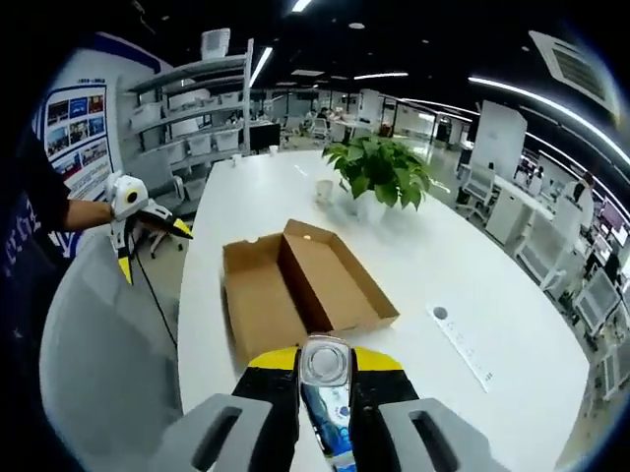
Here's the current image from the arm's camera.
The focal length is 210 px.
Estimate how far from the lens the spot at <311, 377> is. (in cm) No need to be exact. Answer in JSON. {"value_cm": 9}
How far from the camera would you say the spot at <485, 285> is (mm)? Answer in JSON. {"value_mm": 524}
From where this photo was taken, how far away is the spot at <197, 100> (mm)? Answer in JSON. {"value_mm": 1996}
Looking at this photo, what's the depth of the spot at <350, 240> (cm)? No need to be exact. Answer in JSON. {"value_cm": 65}
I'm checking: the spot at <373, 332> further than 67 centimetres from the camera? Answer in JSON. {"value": false}
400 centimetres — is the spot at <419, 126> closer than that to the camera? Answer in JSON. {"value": false}
